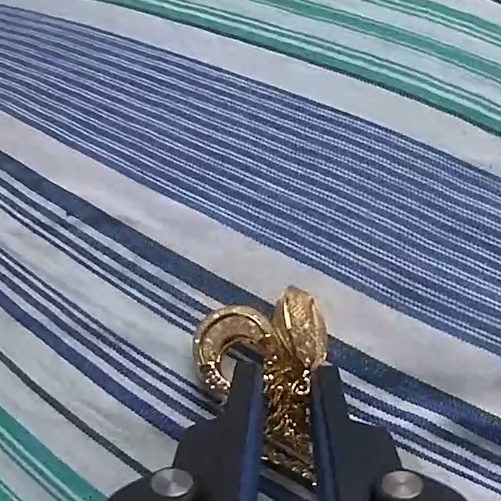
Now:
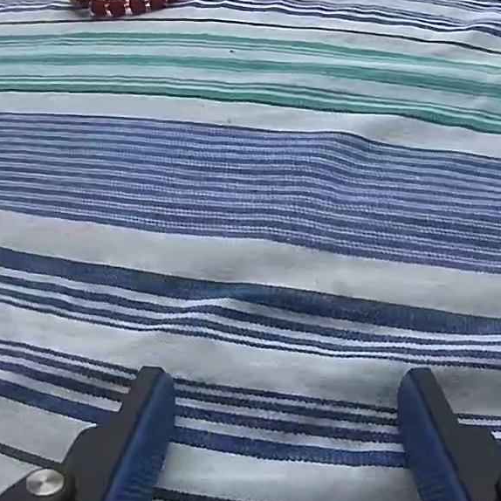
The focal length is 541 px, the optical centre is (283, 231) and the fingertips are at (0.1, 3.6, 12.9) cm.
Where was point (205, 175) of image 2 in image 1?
[454, 242]
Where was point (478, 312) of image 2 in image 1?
out of view
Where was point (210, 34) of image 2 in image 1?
[479, 17]
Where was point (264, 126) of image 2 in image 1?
out of view
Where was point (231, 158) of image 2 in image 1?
[485, 225]
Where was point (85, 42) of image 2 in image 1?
out of view
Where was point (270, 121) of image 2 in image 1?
out of view
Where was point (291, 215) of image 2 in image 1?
out of view
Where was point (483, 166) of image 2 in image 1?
out of view
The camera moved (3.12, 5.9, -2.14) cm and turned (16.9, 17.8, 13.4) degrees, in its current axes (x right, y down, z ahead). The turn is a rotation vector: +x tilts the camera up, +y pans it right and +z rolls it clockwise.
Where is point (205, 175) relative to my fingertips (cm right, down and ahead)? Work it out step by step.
In image 1: (454, 242)
Lens distortion: small
Corrected for the turn = (454, 242) rotated by (-16.9, -17.8, -13.4) degrees = (301, 382)
Disparity in y = 382 - 175 = 207 px
Pixels from centre = 382 - 231 = 151 px
Depth = (focal length × move down - pixels from centre × move ahead) / disparity = (541 × 5.9 - 151 × (-2.14)) / 207 = (3191.9 - (-323.14)) / 207 = 3515.04 / 207 = 17.0 cm
Right of the camera = (x - centre x) × depth / focal length = (205 - 283) × 17.0 / 541 = -2.5 cm
Down from the camera = (y - centre y) × depth / focal length = (175 - 231) × 17.0 / 541 = -1.8 cm
Offset = (right, down, depth) - fingertips = (-2.5, -1.8, 17.0) - (0.1, 3.6, 12.9) = (-2.6, -5.4, 4.1) cm
Is that point where the fingertips would close? no
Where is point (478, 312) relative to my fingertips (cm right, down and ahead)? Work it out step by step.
In image 1: out of view, so can't triangulate
Depth by eye ≈ 13.6 cm
Right of the camera ≈ 5.2 cm
Down from the camera ≈ 2.1 cm
Offset = (right, down, depth) - fingertips = (5.2, 2.1, 13.6) - (0.1, 3.6, 12.9) = (5.1, -1.5, 0.7) cm
Is that point where the fingertips would close? no
